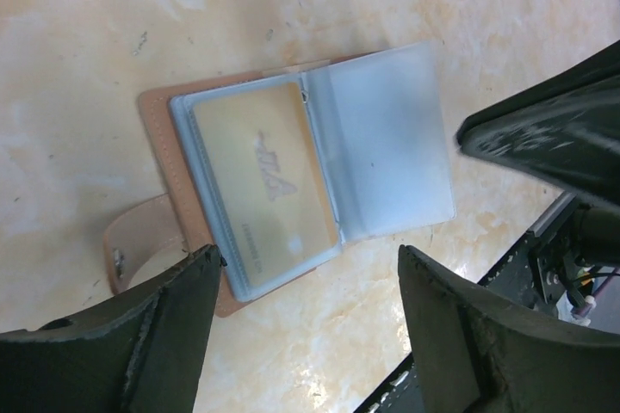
State the distance between the gripper fingertips and the tan credit card at (x=252, y=122). Answer in a sentence.
Answer:
The distance from the fingertips to the tan credit card at (x=252, y=122) is 0.068 m.
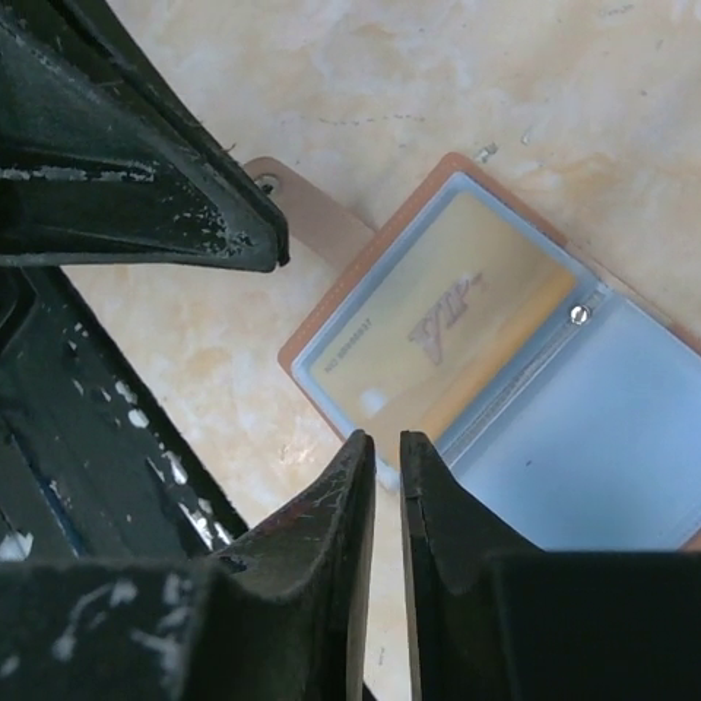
State the distance between the gripper fingertips and the card holder at (x=468, y=342). Answer in a sentence.
Answer:
The distance from the fingertips to the card holder at (x=468, y=342) is 0.069 m.
